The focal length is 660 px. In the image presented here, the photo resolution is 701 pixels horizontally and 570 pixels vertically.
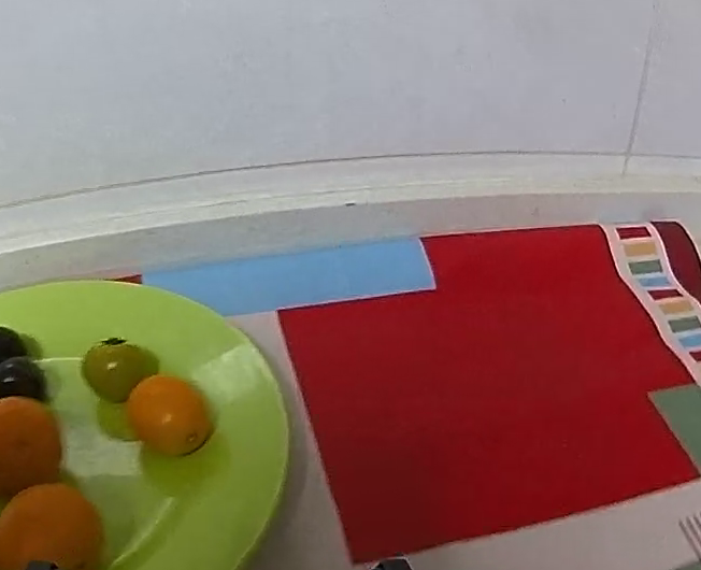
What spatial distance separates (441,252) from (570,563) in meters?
0.193

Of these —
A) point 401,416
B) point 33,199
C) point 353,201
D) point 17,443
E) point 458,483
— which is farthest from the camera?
point 353,201

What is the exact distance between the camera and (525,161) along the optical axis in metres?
0.395

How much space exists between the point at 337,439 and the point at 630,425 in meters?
0.144

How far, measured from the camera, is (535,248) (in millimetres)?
388

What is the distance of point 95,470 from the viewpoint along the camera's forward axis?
24.7 centimetres

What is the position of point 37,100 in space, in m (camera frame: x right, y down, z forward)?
(-0.147, -0.096, 0.290)

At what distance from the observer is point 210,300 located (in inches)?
13.34

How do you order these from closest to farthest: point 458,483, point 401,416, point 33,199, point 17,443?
1. point 17,443
2. point 458,483
3. point 401,416
4. point 33,199

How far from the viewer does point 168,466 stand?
250 millimetres

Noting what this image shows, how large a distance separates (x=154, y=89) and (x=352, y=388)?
6.84 inches

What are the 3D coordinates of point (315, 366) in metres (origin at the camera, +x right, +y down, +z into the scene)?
(-0.016, 0.038, 0.312)

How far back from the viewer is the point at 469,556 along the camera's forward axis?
0.768 ft

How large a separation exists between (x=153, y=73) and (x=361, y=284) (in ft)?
0.503

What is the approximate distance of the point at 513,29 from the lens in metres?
0.343

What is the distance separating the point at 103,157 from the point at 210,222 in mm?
65

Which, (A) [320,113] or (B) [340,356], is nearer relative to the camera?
(B) [340,356]

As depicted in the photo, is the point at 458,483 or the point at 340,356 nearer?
the point at 458,483

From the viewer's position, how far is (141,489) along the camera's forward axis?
24.1cm

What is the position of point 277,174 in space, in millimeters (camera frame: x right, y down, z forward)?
(-38, -60, 354)

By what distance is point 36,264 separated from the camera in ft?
1.059

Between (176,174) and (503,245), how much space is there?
0.625 ft

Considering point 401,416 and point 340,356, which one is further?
point 340,356
